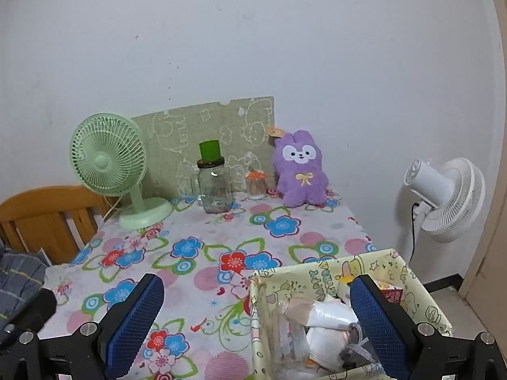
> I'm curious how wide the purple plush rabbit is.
12.5 cm
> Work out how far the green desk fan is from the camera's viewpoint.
49.6 cm
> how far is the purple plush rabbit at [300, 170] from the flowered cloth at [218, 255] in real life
30.9 cm
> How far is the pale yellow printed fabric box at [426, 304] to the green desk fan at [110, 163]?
63.3 cm
